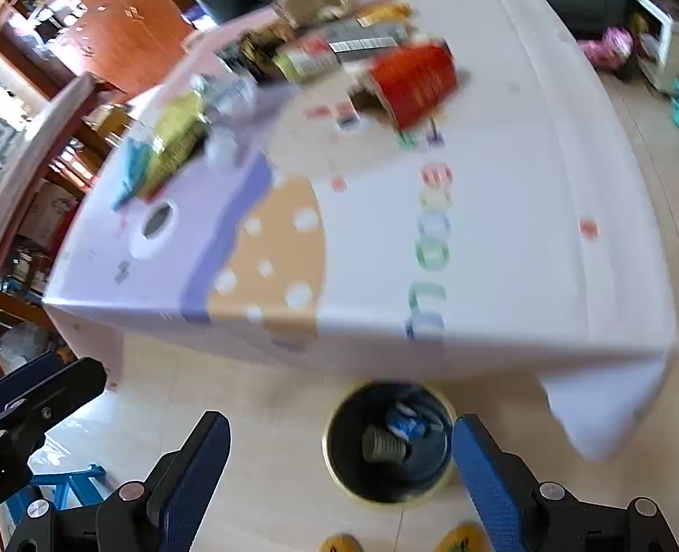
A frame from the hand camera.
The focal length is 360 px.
Between the point at (261,152) and the point at (431,340), the nearer to the camera turns out to be the point at (431,340).
Depth comparison of the point at (107,277) and the point at (522,485): the farther is the point at (107,277).
Along the camera's viewing axis, the point at (144,379) is 1115 mm out.
When the point at (299,550) and the point at (143,135) are compared by camera distance, the farther is the point at (299,550).
